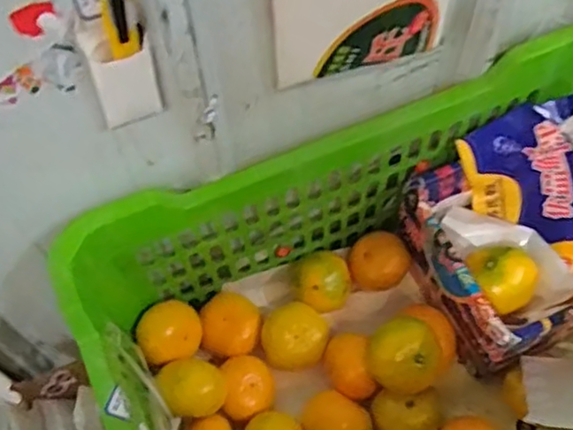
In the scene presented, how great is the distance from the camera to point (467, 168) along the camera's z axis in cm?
56.5

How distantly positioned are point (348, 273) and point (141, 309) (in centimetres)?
19.7

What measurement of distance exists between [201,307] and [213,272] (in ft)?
0.161

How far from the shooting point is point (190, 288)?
0.615 meters

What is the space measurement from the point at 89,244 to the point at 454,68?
311mm

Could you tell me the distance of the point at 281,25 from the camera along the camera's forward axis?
0.405m

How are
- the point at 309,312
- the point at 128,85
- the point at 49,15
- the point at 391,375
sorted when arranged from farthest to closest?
the point at 309,312 > the point at 391,375 > the point at 128,85 > the point at 49,15

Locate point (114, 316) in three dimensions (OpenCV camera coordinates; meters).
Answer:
(-0.148, 0.088, 0.547)

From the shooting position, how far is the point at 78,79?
1.238ft

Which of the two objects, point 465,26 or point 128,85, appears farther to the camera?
point 465,26

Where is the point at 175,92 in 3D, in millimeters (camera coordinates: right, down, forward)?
(-69, -74, 411)

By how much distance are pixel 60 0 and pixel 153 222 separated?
18.4 centimetres

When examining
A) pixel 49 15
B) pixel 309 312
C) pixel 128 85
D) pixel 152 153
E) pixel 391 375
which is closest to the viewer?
pixel 49 15

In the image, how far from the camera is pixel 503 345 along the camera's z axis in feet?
1.600

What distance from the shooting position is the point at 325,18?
16.06 inches

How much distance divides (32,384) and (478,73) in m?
0.449

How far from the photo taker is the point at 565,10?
52.6cm

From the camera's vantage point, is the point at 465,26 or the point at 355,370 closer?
the point at 465,26

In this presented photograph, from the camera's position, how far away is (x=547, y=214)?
0.567m

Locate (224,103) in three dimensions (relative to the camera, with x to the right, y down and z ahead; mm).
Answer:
(-42, -74, 451)

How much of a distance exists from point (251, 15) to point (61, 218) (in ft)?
0.666

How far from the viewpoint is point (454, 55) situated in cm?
51.4

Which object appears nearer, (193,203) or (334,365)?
(193,203)
